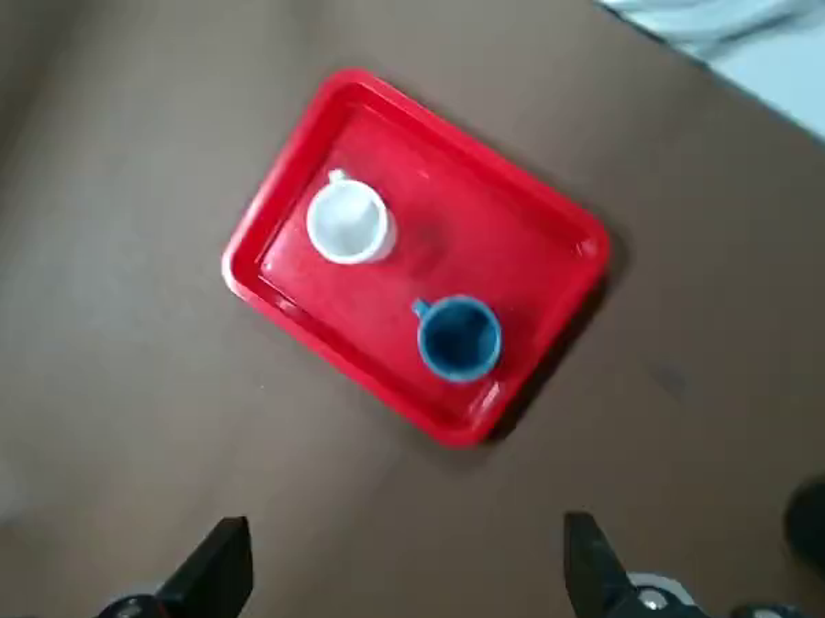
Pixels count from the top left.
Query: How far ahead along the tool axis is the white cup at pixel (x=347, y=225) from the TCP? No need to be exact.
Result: Roughly 14 inches
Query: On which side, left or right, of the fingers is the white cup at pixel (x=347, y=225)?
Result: Left
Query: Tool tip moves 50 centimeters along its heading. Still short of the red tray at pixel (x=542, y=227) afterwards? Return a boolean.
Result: False
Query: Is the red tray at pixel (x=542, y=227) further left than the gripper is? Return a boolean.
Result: False
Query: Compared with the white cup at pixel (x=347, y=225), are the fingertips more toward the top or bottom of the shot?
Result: Bottom
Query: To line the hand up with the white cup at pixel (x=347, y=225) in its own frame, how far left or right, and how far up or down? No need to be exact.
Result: Left: 3 inches; up: 4 inches
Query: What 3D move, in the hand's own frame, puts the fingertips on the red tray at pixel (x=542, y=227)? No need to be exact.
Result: Right: 4 inches; up: 5 inches; forward: 16 inches
